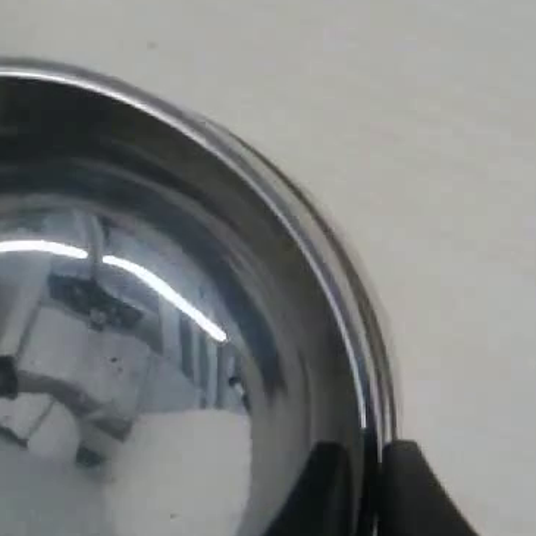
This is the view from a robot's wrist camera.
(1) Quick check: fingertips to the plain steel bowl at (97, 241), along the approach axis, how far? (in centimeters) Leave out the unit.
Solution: 5.3
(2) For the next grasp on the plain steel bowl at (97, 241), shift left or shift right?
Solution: left
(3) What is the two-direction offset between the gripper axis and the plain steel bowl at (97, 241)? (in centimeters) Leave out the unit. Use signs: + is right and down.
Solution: [-5.8, -2.9]
